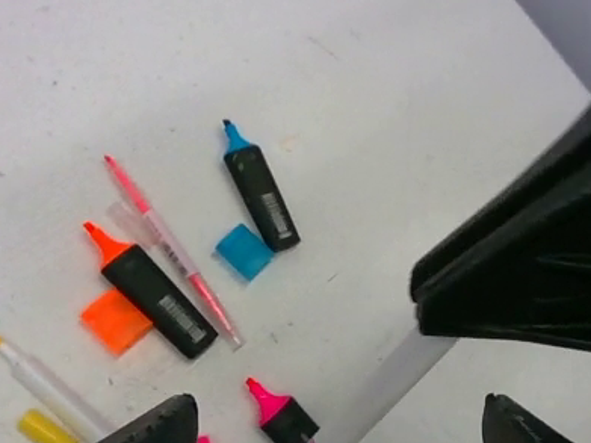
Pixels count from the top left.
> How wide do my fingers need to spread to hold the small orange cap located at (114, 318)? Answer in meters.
0.033 meters
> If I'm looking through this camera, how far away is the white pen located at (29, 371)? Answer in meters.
0.307 meters
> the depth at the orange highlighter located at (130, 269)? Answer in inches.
13.4 inches
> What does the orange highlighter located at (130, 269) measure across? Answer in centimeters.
2.5 centimeters
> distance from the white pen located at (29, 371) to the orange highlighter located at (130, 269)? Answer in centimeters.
7.5 centimeters
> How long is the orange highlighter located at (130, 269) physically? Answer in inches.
4.0 inches
